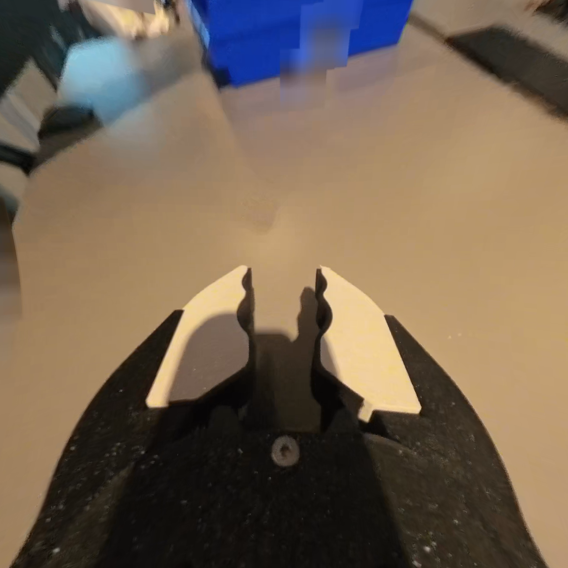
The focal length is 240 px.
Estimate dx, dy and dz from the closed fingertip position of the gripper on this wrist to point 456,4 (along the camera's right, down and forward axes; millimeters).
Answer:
(305, -482, 277)

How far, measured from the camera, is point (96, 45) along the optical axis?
0.45 metres

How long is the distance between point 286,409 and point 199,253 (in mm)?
147

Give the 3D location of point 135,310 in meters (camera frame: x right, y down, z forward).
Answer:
(-0.119, 0.021, 0.192)

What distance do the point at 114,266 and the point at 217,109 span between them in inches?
9.90

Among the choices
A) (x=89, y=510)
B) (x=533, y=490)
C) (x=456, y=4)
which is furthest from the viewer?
(x=456, y=4)

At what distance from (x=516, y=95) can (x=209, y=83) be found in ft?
1.32

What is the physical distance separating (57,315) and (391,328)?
0.25 meters

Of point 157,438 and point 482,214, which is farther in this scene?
point 482,214

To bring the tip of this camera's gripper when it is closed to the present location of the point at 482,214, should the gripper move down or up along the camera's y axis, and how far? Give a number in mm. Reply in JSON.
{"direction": "up", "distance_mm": 51}

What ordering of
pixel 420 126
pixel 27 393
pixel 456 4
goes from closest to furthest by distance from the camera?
pixel 27 393, pixel 420 126, pixel 456 4

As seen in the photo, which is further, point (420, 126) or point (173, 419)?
point (420, 126)

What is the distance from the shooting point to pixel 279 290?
19.1 centimetres

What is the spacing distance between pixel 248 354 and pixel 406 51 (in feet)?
1.65

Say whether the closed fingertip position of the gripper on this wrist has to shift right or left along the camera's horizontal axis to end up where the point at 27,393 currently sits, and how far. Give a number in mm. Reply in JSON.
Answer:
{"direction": "left", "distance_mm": 180}

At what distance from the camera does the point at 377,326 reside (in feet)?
0.28

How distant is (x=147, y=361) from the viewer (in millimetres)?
71

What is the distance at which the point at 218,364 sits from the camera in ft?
0.23

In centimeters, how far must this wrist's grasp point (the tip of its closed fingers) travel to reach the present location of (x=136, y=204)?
20.0

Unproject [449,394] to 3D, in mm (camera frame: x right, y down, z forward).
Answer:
(44, 29, 63)

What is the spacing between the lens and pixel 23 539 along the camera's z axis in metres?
0.13

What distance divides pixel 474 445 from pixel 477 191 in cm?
25.0

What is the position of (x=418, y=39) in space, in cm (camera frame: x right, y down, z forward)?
(21.0, -38.0, 37.1)

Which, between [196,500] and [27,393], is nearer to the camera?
[196,500]

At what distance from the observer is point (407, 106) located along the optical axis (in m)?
0.29

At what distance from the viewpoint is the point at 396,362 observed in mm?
72

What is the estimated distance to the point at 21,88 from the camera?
2.33 meters
